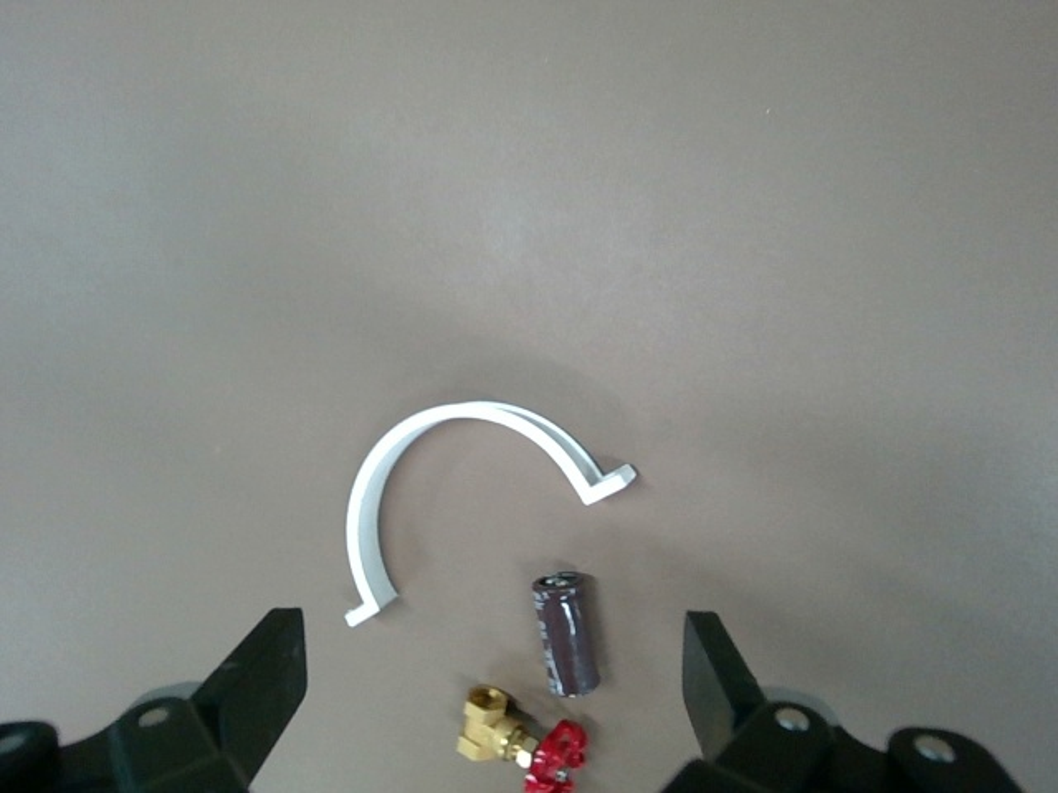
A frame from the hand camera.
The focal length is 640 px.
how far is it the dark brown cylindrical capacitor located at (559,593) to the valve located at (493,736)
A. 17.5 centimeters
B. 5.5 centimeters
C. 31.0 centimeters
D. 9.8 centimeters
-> D
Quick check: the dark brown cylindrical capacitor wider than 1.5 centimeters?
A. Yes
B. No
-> A
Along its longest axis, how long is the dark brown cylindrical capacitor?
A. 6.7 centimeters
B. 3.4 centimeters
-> A
